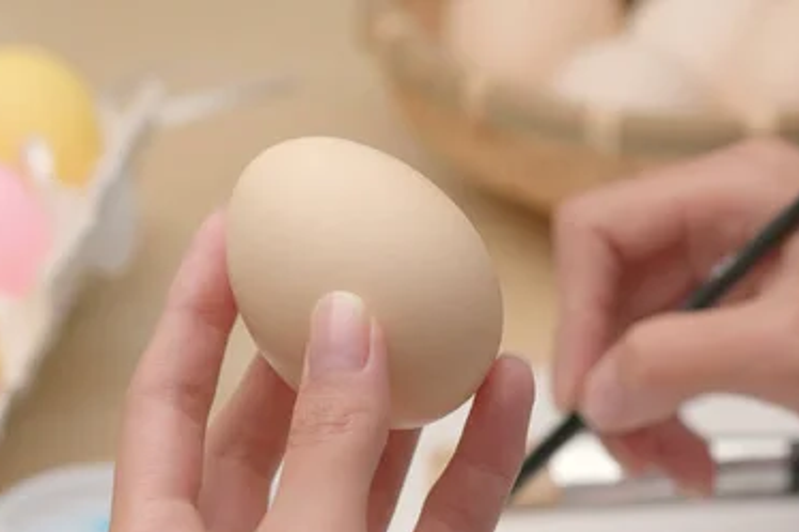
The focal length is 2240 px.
Prompt: Tell me how far into the scene point <505, 159> sits, measured from the camera. Measure in centimetres.
Response: about 60.2 cm

Prompt: Answer this for the image: the egg shell at <368, 259> closer to the camera than point <759, 321>? Yes or no?
Response: yes

Prompt: Work out how far the yellow egg at <18, 110> is from the camera's viewpoint. Measure in centimetres.
Response: about 58.4 cm

Prompt: Is point <483, 471> nearer the camera than point <490, 152>, or is it the reverse?
Response: point <483, 471>

Prompt: how far between point <490, 152> and the yellow egg at <18, 110>
Measure in centimetres.
Response: about 12.5 cm

